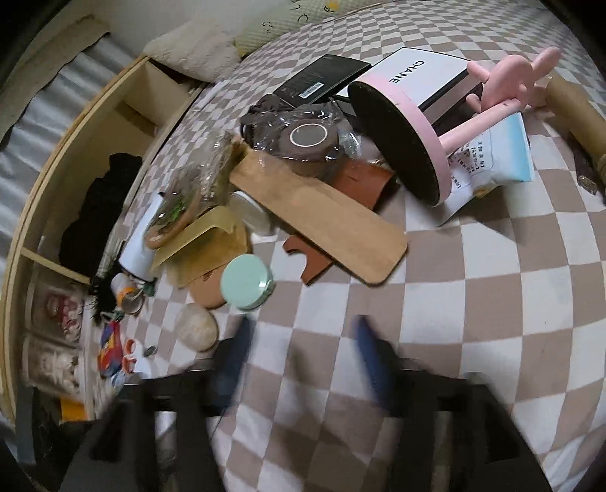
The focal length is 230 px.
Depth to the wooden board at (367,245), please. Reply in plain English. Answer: The photo places the wooden board at (367,245) at a depth of 15.0 centimetres.
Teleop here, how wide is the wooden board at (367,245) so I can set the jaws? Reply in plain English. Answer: For the wooden board at (367,245), the width is 4.2 centimetres.
